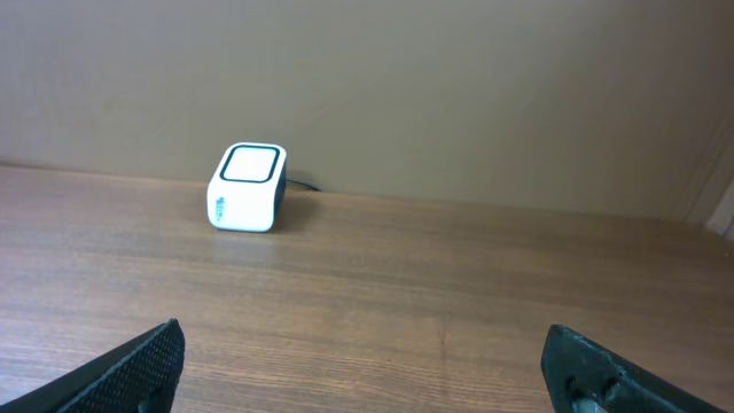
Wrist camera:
Measured in 3D, the distance from pixel <340, 347> to pixel <67, 258> is 34.0 cm.
From the viewpoint of this photo, pixel <67, 258> is 42.5 cm away.
From the viewpoint of this photo, pixel <482, 266> is 46.5 cm away.
Comparing pixel <239, 294> with pixel <641, 115>, the object at greater depth is pixel <641, 115>.
